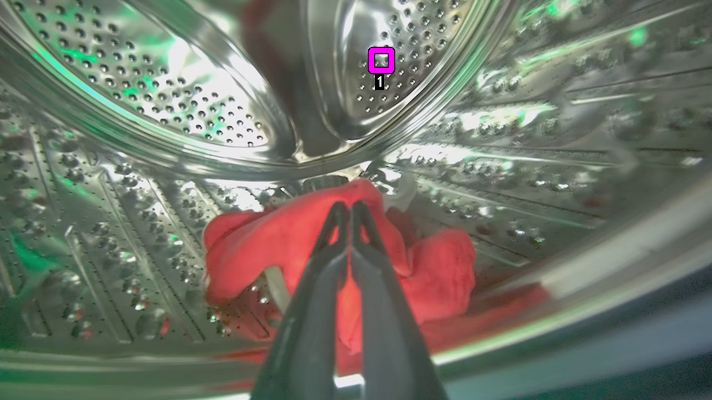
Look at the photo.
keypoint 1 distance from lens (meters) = 0.329
